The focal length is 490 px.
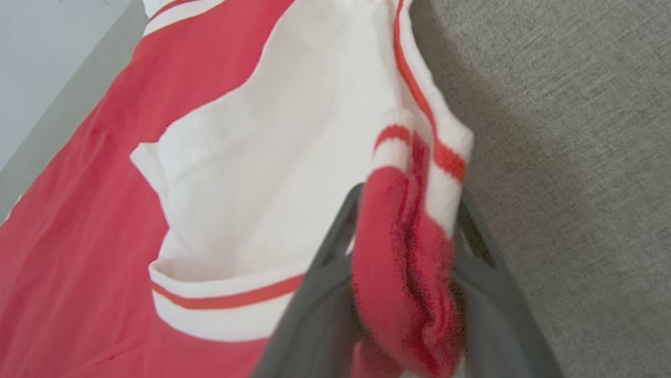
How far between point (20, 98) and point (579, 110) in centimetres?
78.2

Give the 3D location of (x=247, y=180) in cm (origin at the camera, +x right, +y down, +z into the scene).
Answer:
(-3.0, -0.3, 18.2)

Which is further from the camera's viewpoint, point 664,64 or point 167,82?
point 167,82

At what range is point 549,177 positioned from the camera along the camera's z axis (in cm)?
11.8

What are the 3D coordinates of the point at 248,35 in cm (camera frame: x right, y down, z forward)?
(-3.9, -7.0, 23.2)

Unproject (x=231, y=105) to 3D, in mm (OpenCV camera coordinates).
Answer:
(-37, -30, 185)

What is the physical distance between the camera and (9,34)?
0.658 m

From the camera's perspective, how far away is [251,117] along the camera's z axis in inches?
7.27

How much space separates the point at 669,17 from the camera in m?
0.106

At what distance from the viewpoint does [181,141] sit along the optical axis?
0.187 meters

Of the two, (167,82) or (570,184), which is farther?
(167,82)

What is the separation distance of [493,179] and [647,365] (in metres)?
0.058

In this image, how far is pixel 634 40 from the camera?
0.364ft

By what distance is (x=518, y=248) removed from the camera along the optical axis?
117 millimetres

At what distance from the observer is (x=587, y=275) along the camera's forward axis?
0.103 meters

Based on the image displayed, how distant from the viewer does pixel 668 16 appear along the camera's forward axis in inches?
4.19
